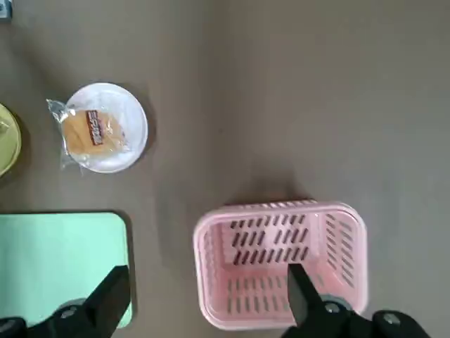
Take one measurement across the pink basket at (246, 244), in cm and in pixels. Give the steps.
Physical size ~ 27.7 cm
Edge pixels: (196, 271), (366, 258)
Size in pixels = sqrt((366 - 196)**2 + (271 - 258)**2) = 170 px
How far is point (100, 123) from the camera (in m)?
0.493
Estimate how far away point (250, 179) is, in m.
0.577
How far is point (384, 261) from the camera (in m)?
0.583
